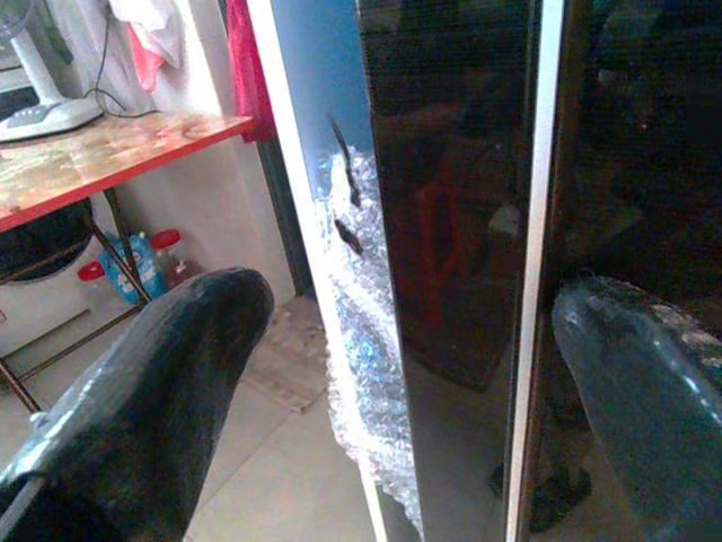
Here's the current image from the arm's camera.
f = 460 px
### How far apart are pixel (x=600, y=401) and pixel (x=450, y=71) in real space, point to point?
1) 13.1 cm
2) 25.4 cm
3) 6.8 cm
3

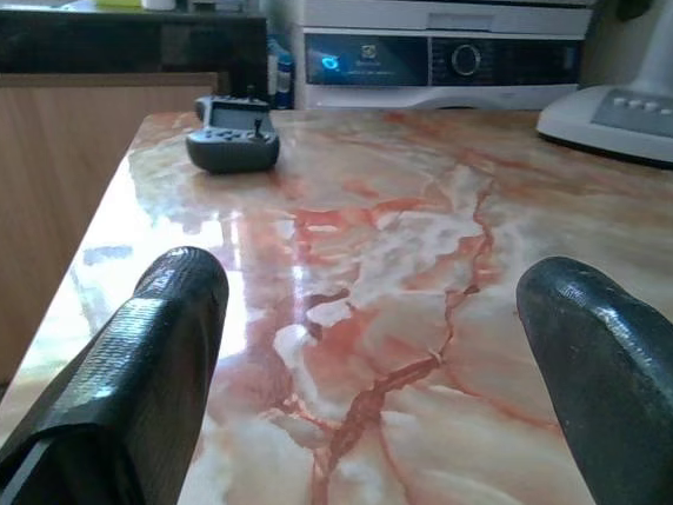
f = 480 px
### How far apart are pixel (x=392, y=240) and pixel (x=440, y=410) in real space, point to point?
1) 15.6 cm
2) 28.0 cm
1

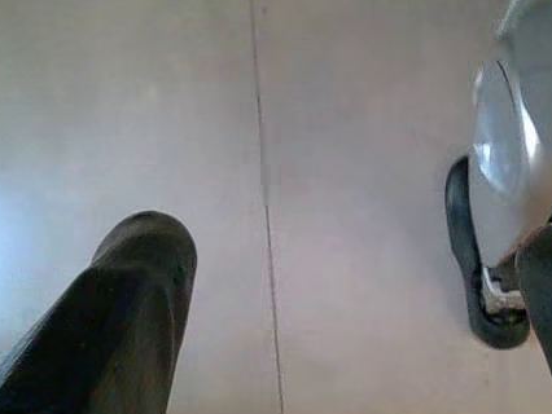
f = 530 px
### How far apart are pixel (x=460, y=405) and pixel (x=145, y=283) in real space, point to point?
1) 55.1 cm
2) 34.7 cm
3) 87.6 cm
1

